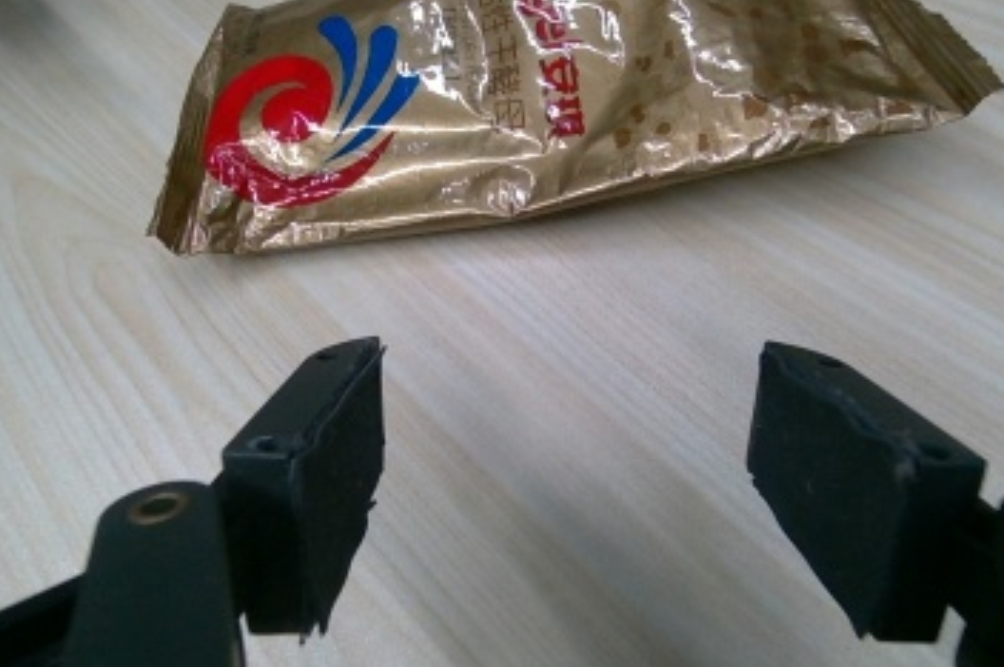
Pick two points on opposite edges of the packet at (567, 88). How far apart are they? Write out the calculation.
Real size: about 19.4 cm
Opposite edges: (178, 137), (959, 39)
Apparent size = sqrt((959 - 178)^2 + (137 - 39)^2) = 787 px
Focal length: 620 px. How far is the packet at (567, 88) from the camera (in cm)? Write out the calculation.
Distance from the camera = focal length * real size / apparent size = 620 * 19.4 / 787 = 15.3 cm
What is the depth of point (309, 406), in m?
0.076
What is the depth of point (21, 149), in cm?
20.0
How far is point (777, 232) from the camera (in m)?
0.152
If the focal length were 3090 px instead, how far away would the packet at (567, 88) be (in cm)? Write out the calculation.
Distance from the camera = focal length * real size / apparent size = 3090 * 19.4 / 787 = 76.2 cm
